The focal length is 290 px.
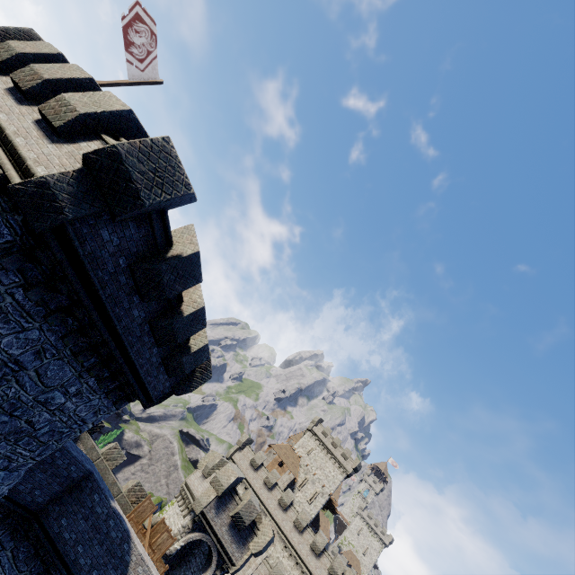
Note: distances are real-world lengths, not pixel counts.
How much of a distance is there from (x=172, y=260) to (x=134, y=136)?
11.6ft

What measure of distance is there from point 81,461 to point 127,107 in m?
16.6

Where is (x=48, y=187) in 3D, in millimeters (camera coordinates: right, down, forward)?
(-4596, -1930, 5539)

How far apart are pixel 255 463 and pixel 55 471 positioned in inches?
1235

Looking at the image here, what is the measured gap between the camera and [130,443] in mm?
72250

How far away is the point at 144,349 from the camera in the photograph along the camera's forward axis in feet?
33.2

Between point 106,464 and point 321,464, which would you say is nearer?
point 106,464

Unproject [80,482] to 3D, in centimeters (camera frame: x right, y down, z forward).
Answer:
(-1091, 1024, 1514)

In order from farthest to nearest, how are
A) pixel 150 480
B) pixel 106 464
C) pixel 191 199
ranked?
1. pixel 150 480
2. pixel 106 464
3. pixel 191 199

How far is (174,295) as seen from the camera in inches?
340

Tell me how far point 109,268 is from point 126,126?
3.76m

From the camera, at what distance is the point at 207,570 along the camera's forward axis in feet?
67.5

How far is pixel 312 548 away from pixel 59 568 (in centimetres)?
3137

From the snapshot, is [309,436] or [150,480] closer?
[309,436]

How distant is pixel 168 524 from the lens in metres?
21.4

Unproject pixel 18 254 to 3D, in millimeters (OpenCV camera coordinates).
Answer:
(-5553, -677, 5934)

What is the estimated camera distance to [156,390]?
491 inches

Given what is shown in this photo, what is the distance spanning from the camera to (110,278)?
7.37 metres

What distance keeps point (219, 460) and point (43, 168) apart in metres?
25.2

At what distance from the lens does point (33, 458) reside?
10.5m

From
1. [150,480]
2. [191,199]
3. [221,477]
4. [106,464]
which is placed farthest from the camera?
[150,480]

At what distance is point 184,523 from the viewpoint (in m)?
20.6

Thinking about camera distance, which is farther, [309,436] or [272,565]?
[309,436]
